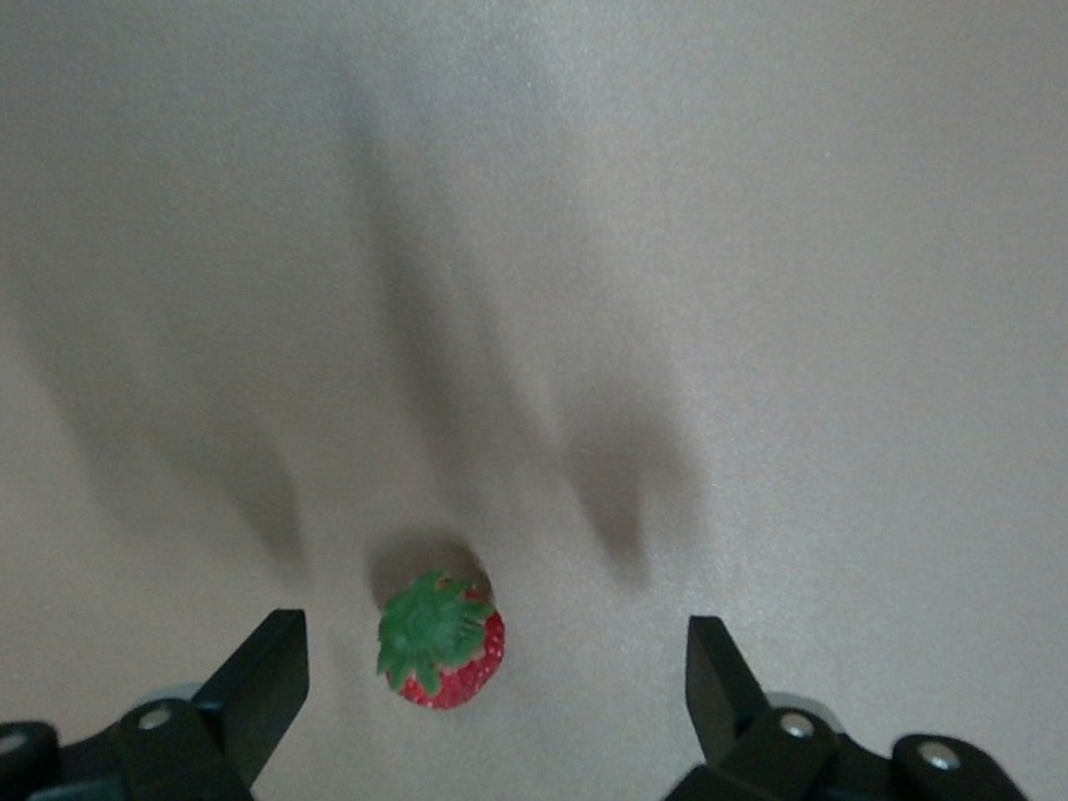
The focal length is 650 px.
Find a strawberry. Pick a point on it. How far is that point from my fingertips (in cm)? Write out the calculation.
Where the fingertips would meet: at (498, 652), depth ≈ 16.4 cm
Strawberry: at (439, 629), depth ≈ 15.3 cm
Ahead = object depth − fingertip depth = 15.3 − 16.4 = -1.1 cm
Right of the fingertips ≈ -1.3 cm
Down from the fingertips ≈ -1.0 cm
Distance = √(ahead² + right² + down²) = √((-1.1)² + (-1.3)² + (-1.0)²) = 2.0 cm
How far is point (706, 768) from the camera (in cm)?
8.8
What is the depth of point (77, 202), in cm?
16.1
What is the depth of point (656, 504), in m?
0.173
